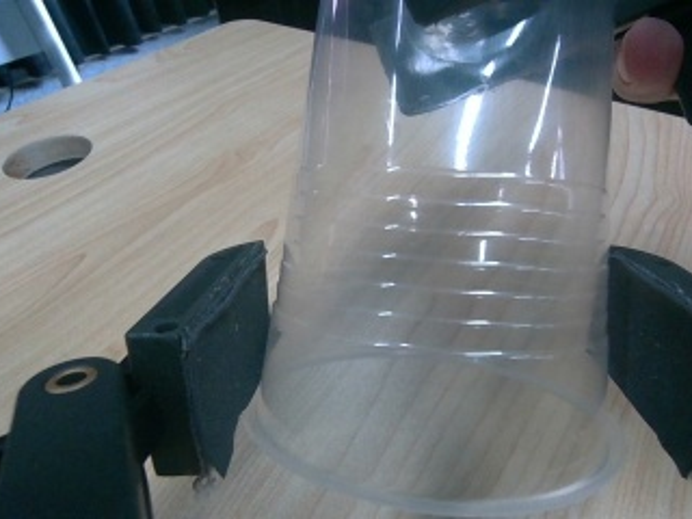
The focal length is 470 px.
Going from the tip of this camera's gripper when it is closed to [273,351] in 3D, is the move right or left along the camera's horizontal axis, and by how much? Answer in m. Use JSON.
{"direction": "left", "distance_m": 0.035}

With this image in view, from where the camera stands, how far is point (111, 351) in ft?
0.64

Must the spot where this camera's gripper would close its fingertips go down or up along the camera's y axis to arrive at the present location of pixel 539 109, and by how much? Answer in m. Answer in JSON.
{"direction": "up", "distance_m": 0.036}

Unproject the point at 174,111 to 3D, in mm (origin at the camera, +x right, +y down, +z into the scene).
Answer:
(-120, -104, 342)

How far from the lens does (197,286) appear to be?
0.08m

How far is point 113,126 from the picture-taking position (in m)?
0.33

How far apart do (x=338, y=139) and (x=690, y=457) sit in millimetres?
81

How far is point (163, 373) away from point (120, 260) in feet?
0.60

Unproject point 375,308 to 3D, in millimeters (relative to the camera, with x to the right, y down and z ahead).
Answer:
(6, 9, 89)

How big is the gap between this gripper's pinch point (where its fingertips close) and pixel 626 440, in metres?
0.09

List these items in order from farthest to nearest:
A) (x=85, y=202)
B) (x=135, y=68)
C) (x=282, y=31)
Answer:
(x=282, y=31), (x=135, y=68), (x=85, y=202)

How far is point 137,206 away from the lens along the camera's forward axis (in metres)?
0.26

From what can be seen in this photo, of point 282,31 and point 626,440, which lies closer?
point 626,440

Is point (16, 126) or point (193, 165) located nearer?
point (193, 165)

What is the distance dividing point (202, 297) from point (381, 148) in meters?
0.04

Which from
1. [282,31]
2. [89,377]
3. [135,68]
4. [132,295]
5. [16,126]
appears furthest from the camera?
[282,31]

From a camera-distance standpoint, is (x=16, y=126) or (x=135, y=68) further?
(x=135, y=68)

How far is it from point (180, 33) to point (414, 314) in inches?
93.81

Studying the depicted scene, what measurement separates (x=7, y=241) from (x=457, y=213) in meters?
0.25

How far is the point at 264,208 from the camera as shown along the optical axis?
0.832ft

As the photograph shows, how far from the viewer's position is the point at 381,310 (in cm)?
8.9

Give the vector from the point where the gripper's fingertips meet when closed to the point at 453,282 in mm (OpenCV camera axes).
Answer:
(0, -3, -27)

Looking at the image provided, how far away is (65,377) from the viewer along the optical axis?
0.229ft

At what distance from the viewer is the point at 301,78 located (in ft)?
1.21

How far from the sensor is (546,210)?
0.279 ft

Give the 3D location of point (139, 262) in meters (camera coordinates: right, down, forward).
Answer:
(-0.097, 0.002, 0.231)
